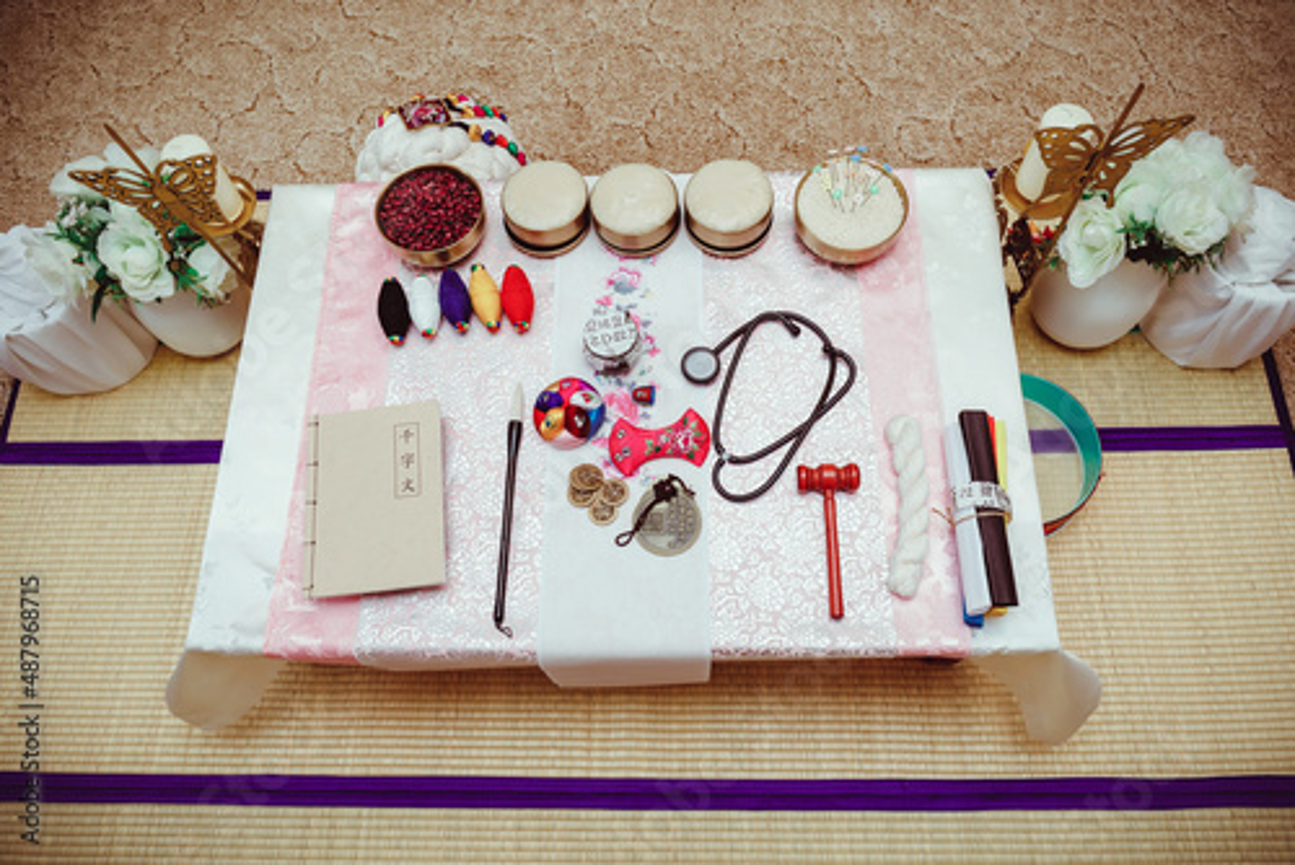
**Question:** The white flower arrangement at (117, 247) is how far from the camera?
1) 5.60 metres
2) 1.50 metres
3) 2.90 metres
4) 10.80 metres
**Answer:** 2)

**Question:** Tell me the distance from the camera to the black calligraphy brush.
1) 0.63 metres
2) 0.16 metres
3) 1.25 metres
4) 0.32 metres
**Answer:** 3)

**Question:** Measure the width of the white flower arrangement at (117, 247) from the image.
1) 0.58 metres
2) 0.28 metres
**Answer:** 2)

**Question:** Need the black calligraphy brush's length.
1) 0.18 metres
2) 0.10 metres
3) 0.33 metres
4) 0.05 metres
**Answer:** 3)

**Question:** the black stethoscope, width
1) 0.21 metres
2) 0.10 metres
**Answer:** 1)

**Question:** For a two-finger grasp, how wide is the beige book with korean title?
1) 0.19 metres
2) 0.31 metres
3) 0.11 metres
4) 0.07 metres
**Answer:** 1)

